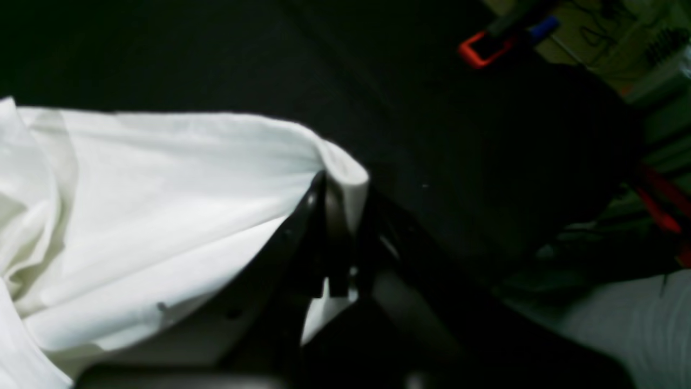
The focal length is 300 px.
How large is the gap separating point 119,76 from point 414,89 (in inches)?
10.32

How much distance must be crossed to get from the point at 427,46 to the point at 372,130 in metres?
0.10

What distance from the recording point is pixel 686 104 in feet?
0.76

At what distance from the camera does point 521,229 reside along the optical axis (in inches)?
9.08

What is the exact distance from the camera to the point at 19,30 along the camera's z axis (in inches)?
10.57

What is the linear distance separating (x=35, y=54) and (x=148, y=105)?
0.12 meters

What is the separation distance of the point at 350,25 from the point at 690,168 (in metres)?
0.32

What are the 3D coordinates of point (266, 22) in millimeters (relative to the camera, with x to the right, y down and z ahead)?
(-76, -165, 284)

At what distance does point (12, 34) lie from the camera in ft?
0.87

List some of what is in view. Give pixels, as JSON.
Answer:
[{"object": "t-shirt", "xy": [162, 216]}]

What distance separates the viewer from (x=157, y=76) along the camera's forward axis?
0.26 meters

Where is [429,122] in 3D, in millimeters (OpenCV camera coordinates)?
(72, -62, 253)

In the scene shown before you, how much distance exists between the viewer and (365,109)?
25.4 centimetres

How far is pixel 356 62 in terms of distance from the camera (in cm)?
27.0

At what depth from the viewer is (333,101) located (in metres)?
0.26
